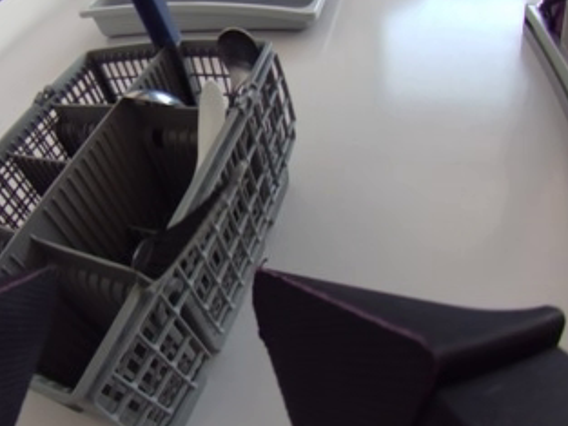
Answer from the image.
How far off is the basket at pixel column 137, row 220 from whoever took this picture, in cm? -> 24.1 cm
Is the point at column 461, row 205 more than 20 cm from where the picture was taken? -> Yes
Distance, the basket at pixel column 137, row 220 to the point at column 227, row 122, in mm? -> 95 mm
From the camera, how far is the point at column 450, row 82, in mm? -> 375 mm
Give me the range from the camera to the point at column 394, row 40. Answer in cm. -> 43.3 cm
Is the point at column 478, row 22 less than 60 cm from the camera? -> Yes
